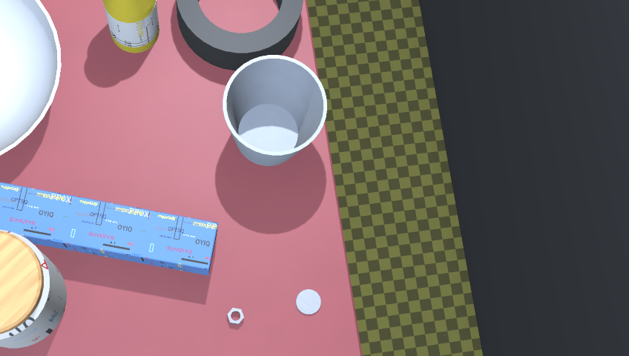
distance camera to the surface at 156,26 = 899mm
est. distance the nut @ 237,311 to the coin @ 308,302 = 62mm
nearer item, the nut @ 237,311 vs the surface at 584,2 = The nut @ 237,311
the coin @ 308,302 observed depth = 887mm
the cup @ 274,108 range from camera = 920mm
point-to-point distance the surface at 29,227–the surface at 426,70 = 1010mm
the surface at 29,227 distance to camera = 836mm
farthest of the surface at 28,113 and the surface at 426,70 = The surface at 426,70
